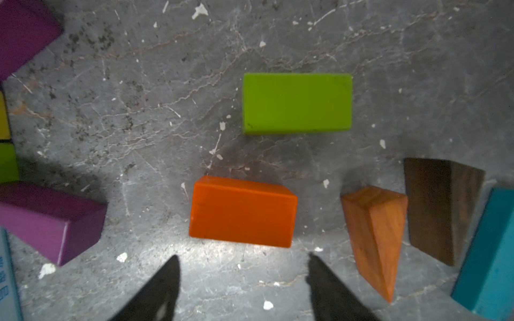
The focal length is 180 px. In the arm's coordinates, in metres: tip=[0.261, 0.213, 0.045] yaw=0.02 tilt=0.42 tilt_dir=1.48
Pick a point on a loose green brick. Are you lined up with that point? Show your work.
Loose green brick: pixel (297, 103)
Where the gripper would land: (246, 232)
Gap right in the image ≈ 0.027 m
Gap up in the image ≈ 0.080 m
Image right, in the arm's axes = (cos(yaw), sin(yaw)) = (cos(0.02), sin(0.02)) = (1.000, 0.020)
Image up, in the arm's axes = (-sin(yaw), cos(yaw)) = (-0.020, 1.000)
Move = gap right × image right + gap up × image up = 0.027 × (1.000, 0.020) + 0.080 × (-0.020, 1.000) = (0.025, 0.081) m
New position = tip + move = (0.261, 0.213) + (0.025, 0.081) = (0.286, 0.294) m
Length of the move = √(0.025² + 0.081²) = 0.085 m
Lined up (within 0.02 m)? 0.085 ≥ 0.02, so no
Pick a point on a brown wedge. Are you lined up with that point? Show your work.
Brown wedge: pixel (439, 208)
Where the gripper would land: (246, 232)
Gap right in the image ≈ 0.125 m
Gap up in the image ≈ 0.021 m
Image right, in the arm's axes = (cos(yaw), sin(yaw)) = (cos(0.02), sin(0.02)) = (1.000, 0.020)
Image up, in the arm's axes = (-sin(yaw), cos(yaw)) = (-0.020, 1.000)
Move = gap right × image right + gap up × image up = 0.125 × (1.000, 0.020) + 0.021 × (-0.020, 1.000) = (0.125, 0.024) m
New position = tip + move = (0.261, 0.213) + (0.125, 0.024) = (0.386, 0.237) m
Length of the move = √(0.125² + 0.024²) = 0.127 m
Lined up (within 0.02 m)? 0.127 ≥ 0.02, so no
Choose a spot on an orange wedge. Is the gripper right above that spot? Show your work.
Orange wedge: pixel (375, 236)
Where the gripper would land: (246, 232)
Gap right in the image ≈ 0.077 m
Gap up in the image ≈ 0.008 m, ignoring height (the point only appears below the landing spot because of the viewpoint)
Image right, in the arm's axes = (cos(yaw), sin(yaw)) = (cos(0.02), sin(0.02)) = (1.000, 0.020)
Image up, in the arm's axes = (-sin(yaw), cos(yaw)) = (-0.020, 1.000)
Move = gap right × image right + gap up × image up = 0.077 × (1.000, 0.020) + 0.008 × (-0.020, 1.000) = (0.077, 0.010) m
New position = tip + move = (0.261, 0.213) + (0.077, 0.010) = (0.338, 0.223) m
Length of the move = √(0.077² + 0.010²) = 0.078 m
Lined up (within 0.02 m)? 0.078 ≥ 0.02, so no
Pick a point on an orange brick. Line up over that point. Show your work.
Orange brick: pixel (241, 211)
Where the gripper would land: (246, 232)
Gap right in the image ≈ -0.004 m
Gap up in the image ≈ 0.024 m
Image right, in the arm's axes = (cos(yaw), sin(yaw)) = (cos(0.02), sin(0.02)) = (1.000, 0.020)
Image up, in the arm's axes = (-sin(yaw), cos(yaw)) = (-0.020, 1.000)
Move = gap right × image right + gap up × image up = -0.004 × (1.000, 0.020) + 0.024 × (-0.020, 1.000) = (-0.004, 0.024) m
New position = tip + move = (0.261, 0.213) + (-0.004, 0.024) = (0.257, 0.237) m
Length of the move = √((-0.004)² + 0.024²) = 0.024 m
Lined up to begin with (within 0.02 m)? 0.024 ≥ 0.02, so no
